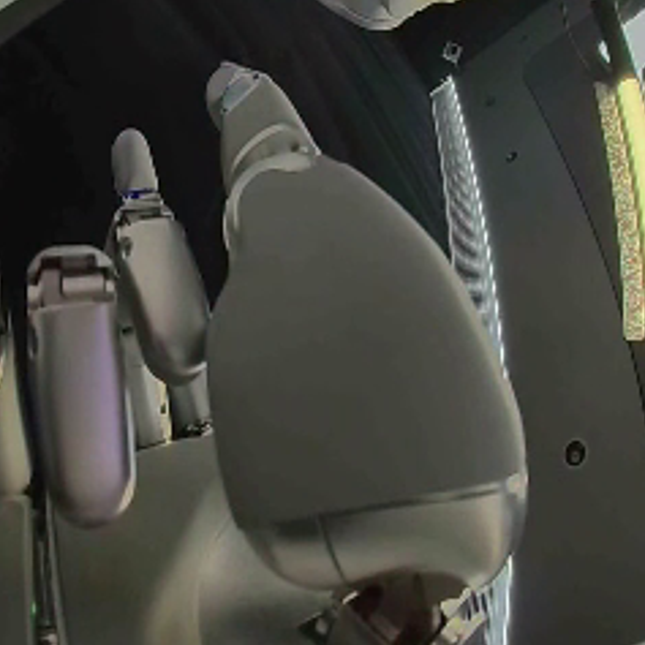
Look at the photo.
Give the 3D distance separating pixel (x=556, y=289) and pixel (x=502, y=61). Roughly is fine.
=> 1.5m
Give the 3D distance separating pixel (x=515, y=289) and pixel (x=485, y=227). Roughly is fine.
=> 0.4m
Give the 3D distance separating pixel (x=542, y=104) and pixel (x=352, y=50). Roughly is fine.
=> 1.2m
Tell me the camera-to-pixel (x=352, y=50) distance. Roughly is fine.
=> 1.7m
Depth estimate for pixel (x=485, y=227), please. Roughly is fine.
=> 1.8m
